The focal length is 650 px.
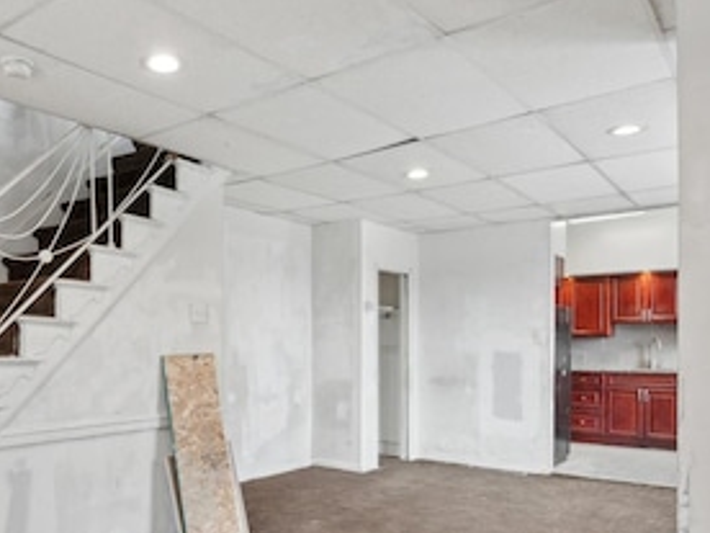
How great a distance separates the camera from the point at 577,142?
489 centimetres

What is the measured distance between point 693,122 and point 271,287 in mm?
4755

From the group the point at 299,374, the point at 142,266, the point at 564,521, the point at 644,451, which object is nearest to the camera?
the point at 142,266

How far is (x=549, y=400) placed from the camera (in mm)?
7628

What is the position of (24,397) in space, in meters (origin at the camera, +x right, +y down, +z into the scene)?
(-1.84, 0.73, 3.28)

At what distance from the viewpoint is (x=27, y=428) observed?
10.8ft

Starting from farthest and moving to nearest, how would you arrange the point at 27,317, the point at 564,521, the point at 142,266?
the point at 564,521
the point at 142,266
the point at 27,317

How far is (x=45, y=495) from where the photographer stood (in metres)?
3.37

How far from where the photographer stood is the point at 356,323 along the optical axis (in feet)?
24.1

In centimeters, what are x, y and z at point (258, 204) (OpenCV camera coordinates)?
(-99, -58, 642)

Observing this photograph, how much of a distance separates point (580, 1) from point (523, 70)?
0.65 metres

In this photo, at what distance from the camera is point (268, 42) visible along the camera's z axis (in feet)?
9.85

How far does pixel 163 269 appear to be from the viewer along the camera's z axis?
4.36 meters

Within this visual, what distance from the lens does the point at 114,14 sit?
2.61 meters

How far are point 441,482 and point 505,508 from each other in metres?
1.01

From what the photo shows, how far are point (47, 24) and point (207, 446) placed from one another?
296 centimetres

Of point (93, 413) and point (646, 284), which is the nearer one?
point (93, 413)

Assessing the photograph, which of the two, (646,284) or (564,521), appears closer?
(564,521)

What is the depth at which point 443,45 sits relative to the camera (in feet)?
10.5

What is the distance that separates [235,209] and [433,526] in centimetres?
349

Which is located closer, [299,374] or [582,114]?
[582,114]

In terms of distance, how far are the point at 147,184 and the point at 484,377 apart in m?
4.90

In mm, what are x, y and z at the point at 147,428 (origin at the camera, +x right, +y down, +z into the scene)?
(-1395, 1090, 4117)
